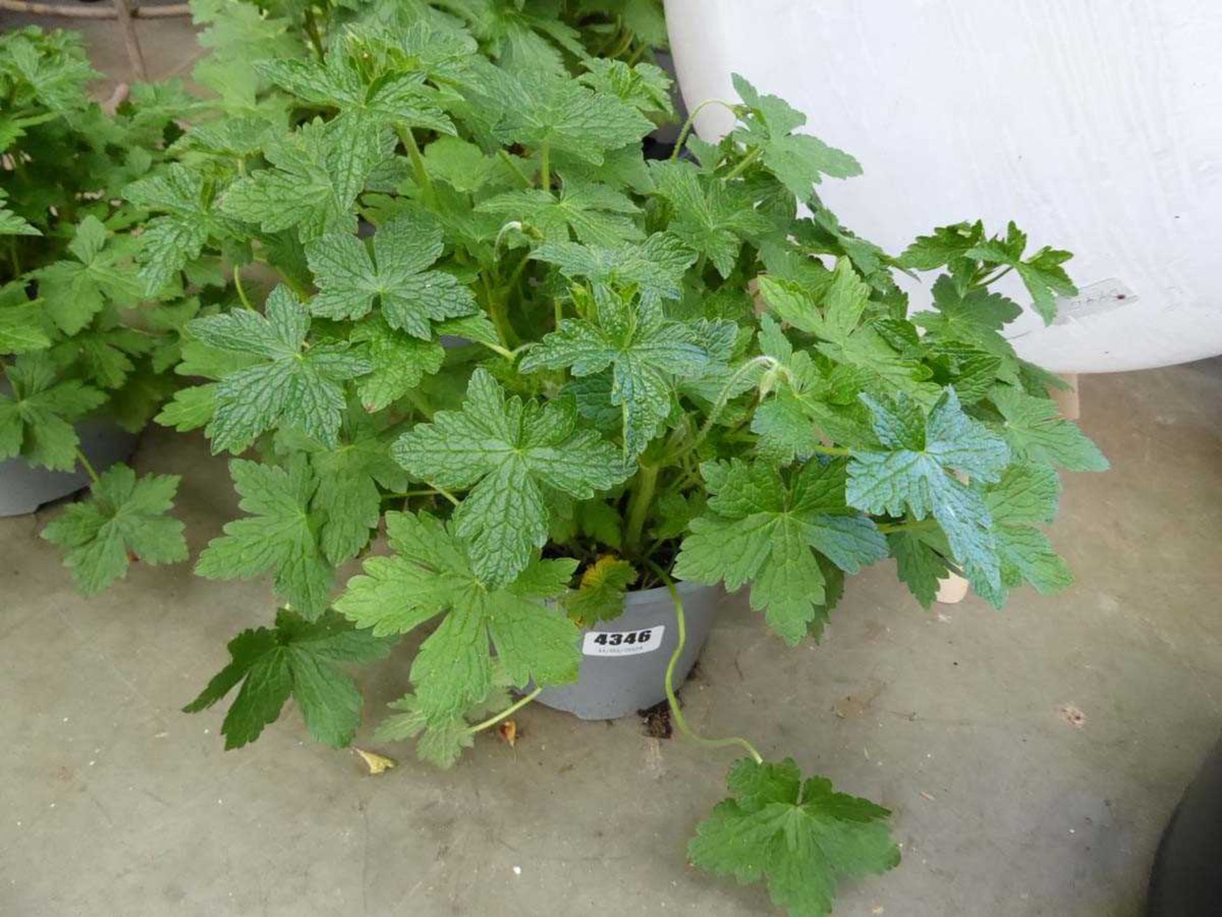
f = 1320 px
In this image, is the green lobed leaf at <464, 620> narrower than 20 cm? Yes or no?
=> yes
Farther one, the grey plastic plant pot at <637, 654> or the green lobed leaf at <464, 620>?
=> the grey plastic plant pot
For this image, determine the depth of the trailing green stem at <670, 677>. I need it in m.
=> about 0.899 m
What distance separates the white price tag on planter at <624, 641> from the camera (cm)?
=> about 84.7 cm
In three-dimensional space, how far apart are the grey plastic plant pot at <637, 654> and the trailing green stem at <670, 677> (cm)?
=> about 3.7 cm
